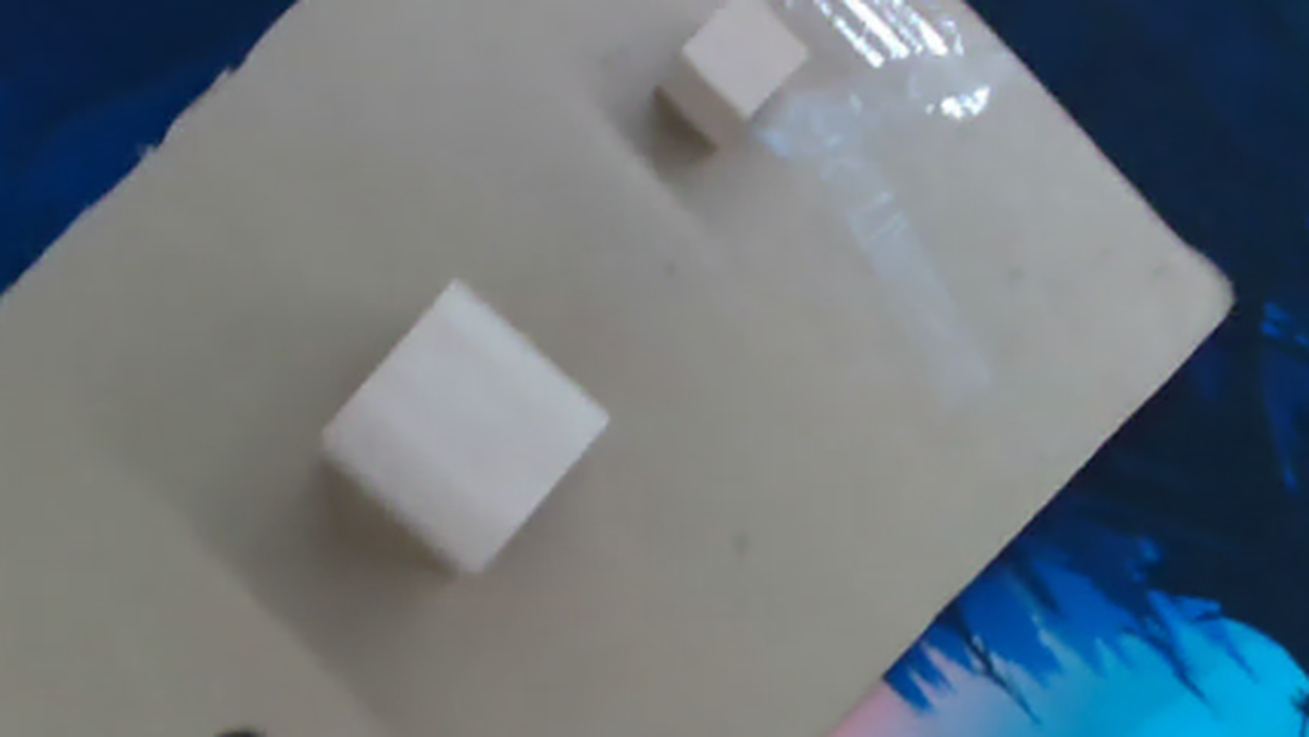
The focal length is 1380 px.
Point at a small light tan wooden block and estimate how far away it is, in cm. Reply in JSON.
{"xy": [463, 432], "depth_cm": 39.3}
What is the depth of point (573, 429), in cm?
39.7
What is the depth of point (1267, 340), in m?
0.485
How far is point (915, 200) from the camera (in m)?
0.468
